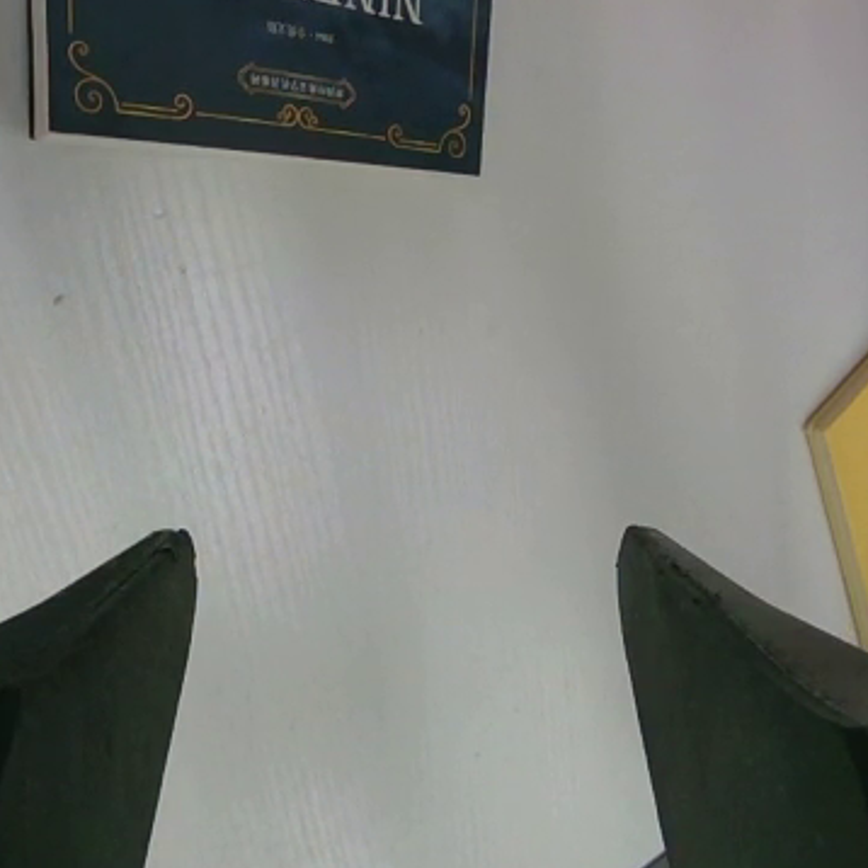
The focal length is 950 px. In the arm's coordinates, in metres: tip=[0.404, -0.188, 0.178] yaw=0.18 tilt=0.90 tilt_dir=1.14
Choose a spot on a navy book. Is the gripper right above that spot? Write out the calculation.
Navy book: pixel (270, 1)
Going straight down, the gripper lands at: (92, 423)
Offset right in the picture ≈ 0.049 m
Offset up in the picture ≈ 0.118 m
Picture right, in the arm's axes = (cos(yaw), sin(yaw)) = (cos(0.18), sin(0.18)) = (0.984, 0.179)
Picture up, in the arm's axes = (-sin(yaw), cos(yaw)) = (-0.179, 0.984)
Move = offset right × picture right + offset up × picture up = 0.049 × (0.984, 0.179) + 0.118 × (-0.179, 0.984) = (0.027, 0.125) m
Goal = tip + move = (0.404, -0.188) + (0.027, 0.125) = (0.431, -0.063) m
Distance to move = √(0.027² + 0.125²) = 0.128 m
Lined up (within 0.02 m)? 0.128 ≥ 0.02, so no
